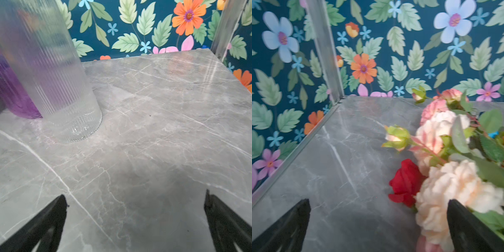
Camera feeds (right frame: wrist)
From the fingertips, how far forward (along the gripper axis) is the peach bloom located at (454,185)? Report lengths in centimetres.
1.7cm
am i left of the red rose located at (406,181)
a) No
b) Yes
b) Yes
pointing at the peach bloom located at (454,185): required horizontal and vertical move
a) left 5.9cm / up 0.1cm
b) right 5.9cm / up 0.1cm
b) right 5.9cm / up 0.1cm
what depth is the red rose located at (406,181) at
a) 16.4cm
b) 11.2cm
a) 16.4cm
